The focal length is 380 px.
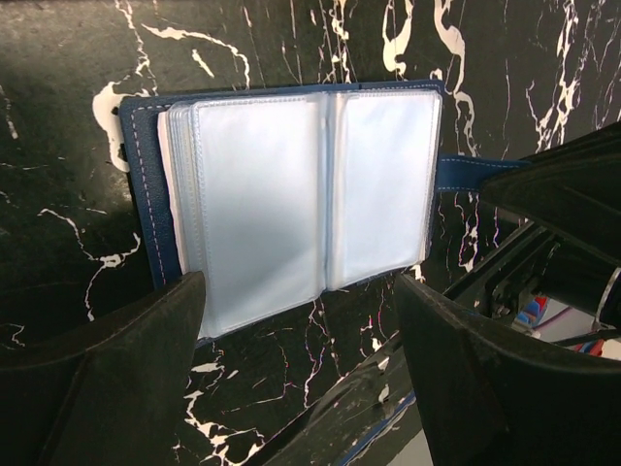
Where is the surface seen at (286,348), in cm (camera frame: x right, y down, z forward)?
(-0.9, 6.1, 20.7)

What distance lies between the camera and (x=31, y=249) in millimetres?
121

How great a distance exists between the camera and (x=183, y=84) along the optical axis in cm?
13.3

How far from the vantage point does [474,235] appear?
0.290 meters

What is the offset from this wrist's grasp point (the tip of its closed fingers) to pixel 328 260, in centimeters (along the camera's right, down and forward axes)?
(1.4, -0.6, 4.0)

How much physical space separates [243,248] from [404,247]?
10.0cm

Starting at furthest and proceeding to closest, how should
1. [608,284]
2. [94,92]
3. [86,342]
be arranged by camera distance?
[608,284], [94,92], [86,342]

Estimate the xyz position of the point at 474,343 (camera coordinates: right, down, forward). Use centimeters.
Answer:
(3.7, 2.3, 8.1)

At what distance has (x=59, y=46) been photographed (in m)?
0.109

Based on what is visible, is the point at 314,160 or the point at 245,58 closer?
the point at 245,58

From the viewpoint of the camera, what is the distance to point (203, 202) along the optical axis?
0.466 ft

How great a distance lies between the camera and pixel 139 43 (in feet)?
0.396

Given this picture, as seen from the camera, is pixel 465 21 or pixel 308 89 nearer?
pixel 308 89

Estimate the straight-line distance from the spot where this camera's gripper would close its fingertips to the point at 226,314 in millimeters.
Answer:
37

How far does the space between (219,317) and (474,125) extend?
19.8cm

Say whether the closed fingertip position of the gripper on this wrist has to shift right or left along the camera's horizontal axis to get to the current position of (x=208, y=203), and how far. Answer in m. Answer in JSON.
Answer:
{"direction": "left", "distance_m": 0.034}

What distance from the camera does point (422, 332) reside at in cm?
11.2

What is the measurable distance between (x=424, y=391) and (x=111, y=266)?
11.4 centimetres

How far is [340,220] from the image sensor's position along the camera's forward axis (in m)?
0.183

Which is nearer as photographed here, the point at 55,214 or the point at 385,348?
the point at 55,214

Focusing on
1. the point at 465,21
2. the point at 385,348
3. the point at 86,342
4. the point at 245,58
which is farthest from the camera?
the point at 385,348

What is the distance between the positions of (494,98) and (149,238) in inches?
9.03

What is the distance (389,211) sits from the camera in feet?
0.654

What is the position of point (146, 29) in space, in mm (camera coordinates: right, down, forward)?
(-51, -66, 121)

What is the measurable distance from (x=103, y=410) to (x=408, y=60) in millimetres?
194

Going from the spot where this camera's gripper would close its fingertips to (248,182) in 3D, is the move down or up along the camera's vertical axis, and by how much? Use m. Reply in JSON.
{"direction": "up", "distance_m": 0.039}

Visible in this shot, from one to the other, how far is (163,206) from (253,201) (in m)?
0.035
